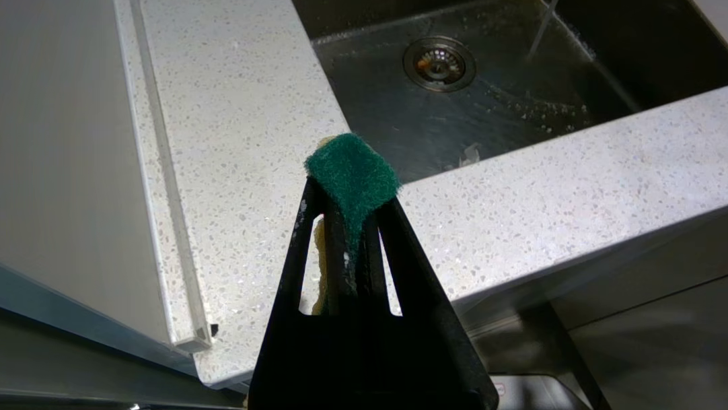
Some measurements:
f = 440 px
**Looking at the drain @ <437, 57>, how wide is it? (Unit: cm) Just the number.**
11.6

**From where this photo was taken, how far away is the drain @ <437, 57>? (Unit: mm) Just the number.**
723

